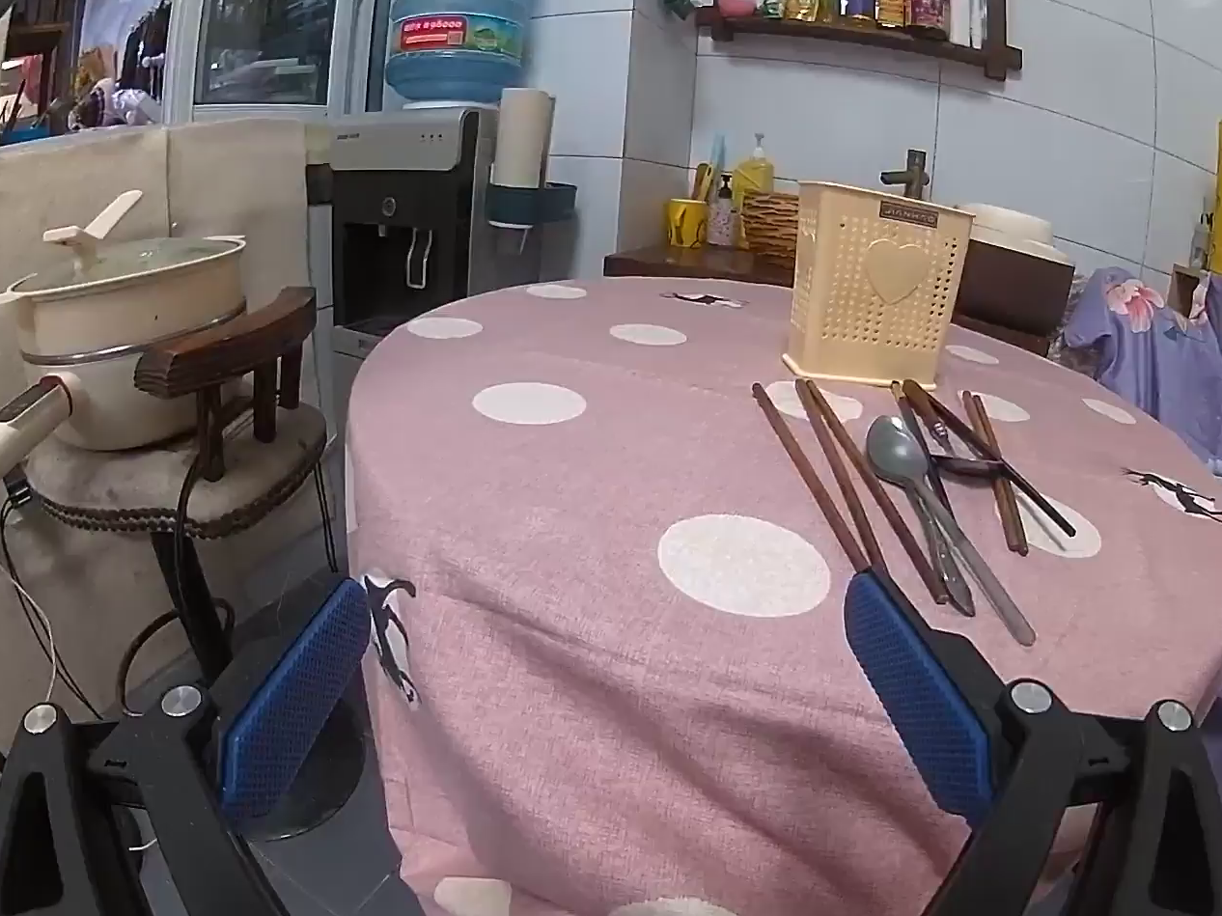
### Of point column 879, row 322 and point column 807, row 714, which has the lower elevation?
point column 807, row 714

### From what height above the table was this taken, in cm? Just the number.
13.9

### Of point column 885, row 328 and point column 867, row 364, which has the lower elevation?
point column 867, row 364

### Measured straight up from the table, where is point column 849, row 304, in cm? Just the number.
6.4

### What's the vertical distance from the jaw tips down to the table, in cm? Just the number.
5.8

